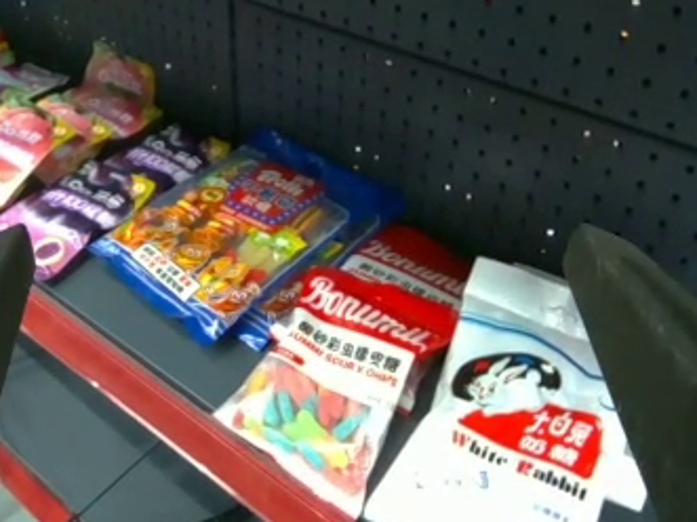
[INFO] Distance (the point at (x=285, y=99), the point at (x=72, y=424)) (cm): 56.0
[INFO] the point at (x=451, y=405) depth (cm): 48.6
[INFO] proximity winner the point at (x=72, y=424) vs the point at (x=377, y=331): point at (x=377, y=331)
[INFO] the point at (x=11, y=506) camera distance (cm): 93.8
[INFO] the point at (x=163, y=379) vs the point at (x=319, y=211) closest: point at (x=163, y=379)
[INFO] the point at (x=285, y=99) distance to camera (cm): 70.8
[INFO] 3D dist the point at (x=451, y=405) to the point at (x=377, y=331) (cm): 7.4
[INFO] est. distance the point at (x=319, y=211) to the point at (x=11, y=506) (cm): 67.4
